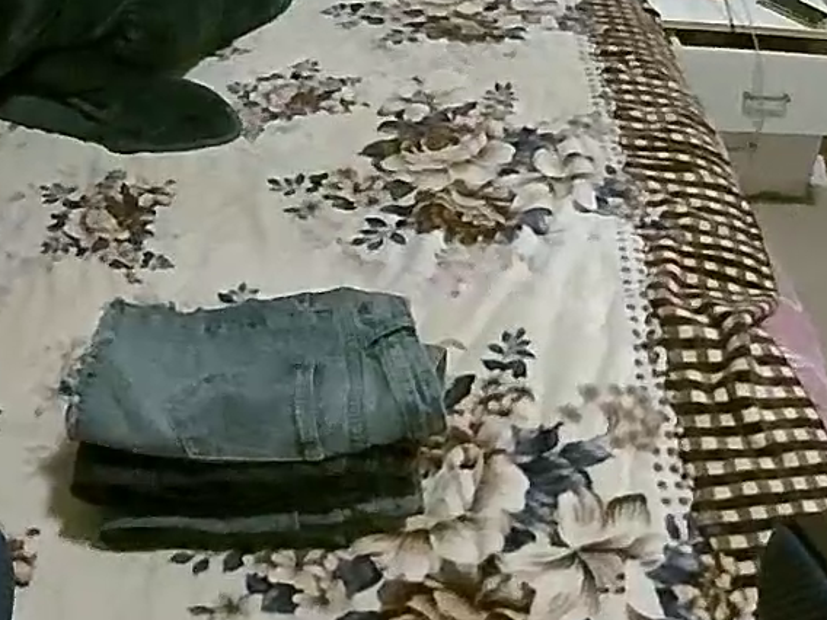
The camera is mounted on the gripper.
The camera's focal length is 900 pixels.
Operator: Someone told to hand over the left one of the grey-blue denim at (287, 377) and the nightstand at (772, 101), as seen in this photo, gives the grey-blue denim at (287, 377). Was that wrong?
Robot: no
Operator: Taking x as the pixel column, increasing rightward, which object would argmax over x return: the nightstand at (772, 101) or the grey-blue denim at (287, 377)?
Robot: the nightstand
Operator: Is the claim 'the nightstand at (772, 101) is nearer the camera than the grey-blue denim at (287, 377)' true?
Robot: no
